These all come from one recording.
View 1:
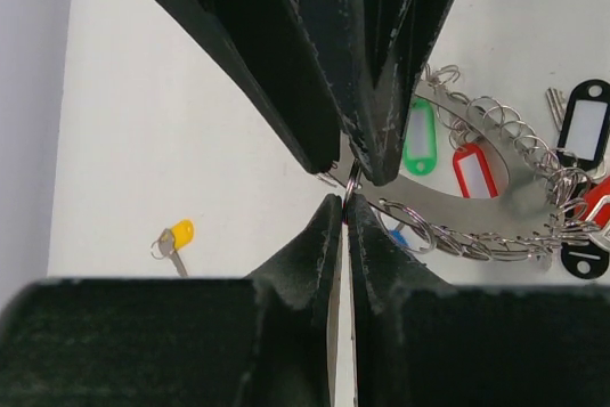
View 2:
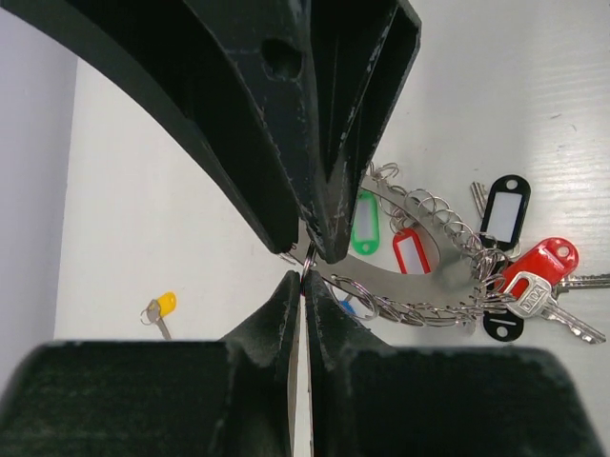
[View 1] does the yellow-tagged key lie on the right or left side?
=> Left.
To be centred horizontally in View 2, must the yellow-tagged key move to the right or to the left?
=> Right.
